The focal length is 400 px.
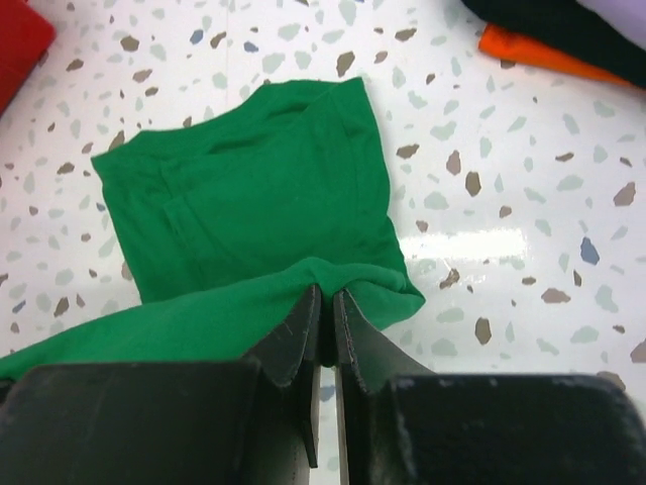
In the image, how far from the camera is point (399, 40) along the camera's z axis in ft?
1.143

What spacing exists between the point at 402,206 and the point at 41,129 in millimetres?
364

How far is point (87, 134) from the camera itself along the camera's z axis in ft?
1.260

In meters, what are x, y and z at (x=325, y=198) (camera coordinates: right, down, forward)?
(-0.005, -0.042, 0.331)

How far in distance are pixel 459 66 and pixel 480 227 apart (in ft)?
0.463

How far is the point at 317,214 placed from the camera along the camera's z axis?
330mm

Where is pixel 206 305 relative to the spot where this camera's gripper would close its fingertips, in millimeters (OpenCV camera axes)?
(-53, 7, 24)

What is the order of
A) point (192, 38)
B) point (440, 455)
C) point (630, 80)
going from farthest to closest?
point (192, 38) > point (630, 80) > point (440, 455)

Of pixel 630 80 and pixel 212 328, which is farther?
pixel 630 80

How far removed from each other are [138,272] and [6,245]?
0.154 meters

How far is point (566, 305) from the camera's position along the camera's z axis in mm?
305

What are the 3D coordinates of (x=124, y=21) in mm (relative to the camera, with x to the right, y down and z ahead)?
(-207, -227, 392)

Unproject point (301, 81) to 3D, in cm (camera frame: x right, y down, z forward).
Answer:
(-2.6, -14.8, 35.1)

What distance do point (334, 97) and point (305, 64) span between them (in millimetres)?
54

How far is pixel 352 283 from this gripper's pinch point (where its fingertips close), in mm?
17

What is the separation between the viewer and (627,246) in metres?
0.303

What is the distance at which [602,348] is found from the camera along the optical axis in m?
0.298

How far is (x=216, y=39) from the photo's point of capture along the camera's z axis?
0.375 metres

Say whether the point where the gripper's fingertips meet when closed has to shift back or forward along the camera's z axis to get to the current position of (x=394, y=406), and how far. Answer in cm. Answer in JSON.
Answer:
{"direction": "back", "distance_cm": 11.6}

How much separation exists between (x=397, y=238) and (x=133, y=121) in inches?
10.78

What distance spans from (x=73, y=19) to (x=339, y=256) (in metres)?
0.370

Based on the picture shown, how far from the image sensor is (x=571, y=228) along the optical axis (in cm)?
31.1

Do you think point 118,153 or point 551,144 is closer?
point 551,144

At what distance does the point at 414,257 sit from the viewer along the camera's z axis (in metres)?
0.326

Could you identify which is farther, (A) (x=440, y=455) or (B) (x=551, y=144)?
(B) (x=551, y=144)

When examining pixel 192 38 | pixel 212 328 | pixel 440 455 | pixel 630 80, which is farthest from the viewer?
pixel 192 38

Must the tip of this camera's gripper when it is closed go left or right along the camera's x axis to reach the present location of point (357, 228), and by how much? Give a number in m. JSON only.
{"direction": "right", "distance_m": 0.023}
